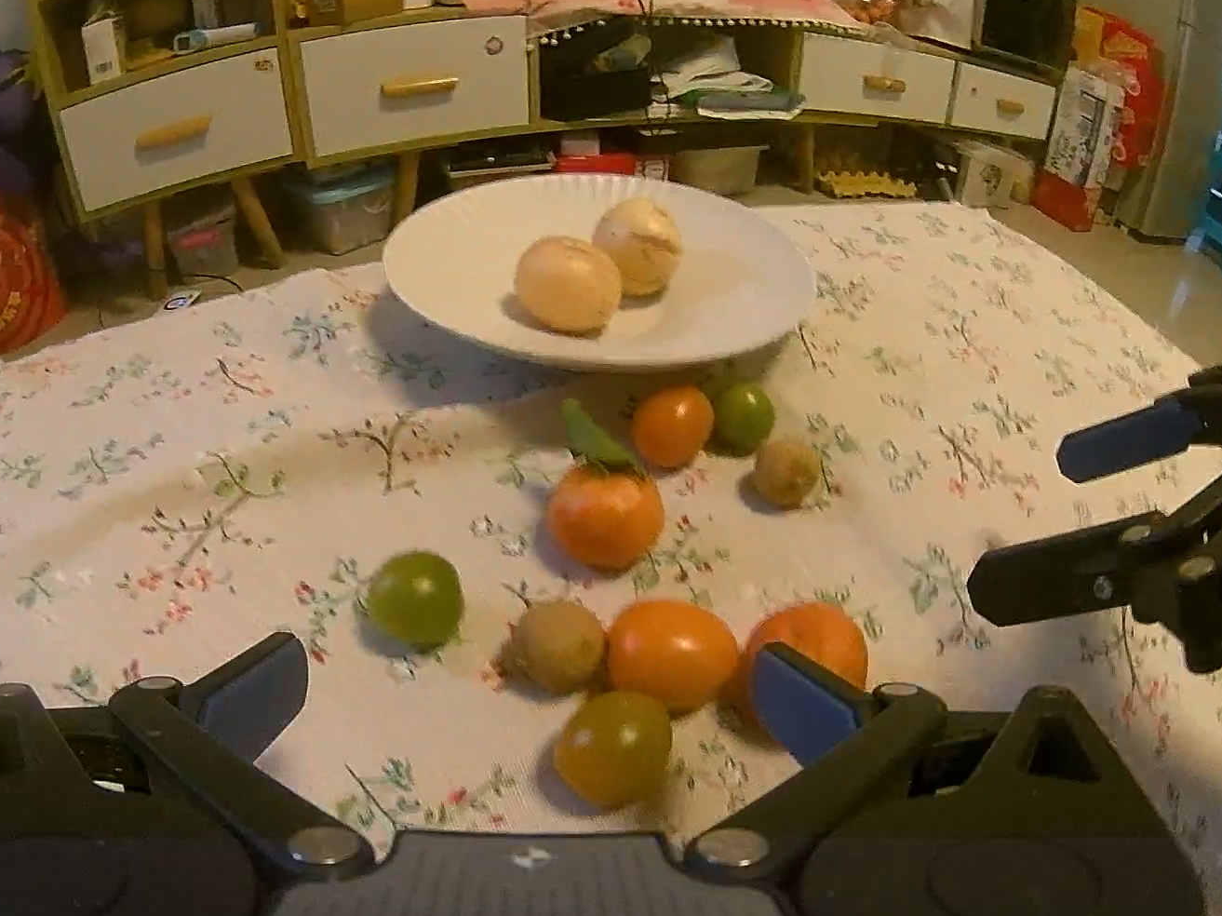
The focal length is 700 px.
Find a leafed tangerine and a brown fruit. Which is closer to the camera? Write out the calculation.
Leafed tangerine: at (606, 514), depth ≈ 21.9 cm
Brown fruit: at (558, 645), depth ≈ 18.8 cm
Compare the depths: 18.8 < 21.9
Answer: brown fruit
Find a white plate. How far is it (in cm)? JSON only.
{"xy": [719, 317], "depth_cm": 31.7}
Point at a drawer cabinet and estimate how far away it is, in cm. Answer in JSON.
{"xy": [412, 90], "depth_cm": 95.3}
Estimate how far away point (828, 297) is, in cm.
36.7
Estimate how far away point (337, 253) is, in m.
1.143
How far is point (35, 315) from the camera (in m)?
1.002
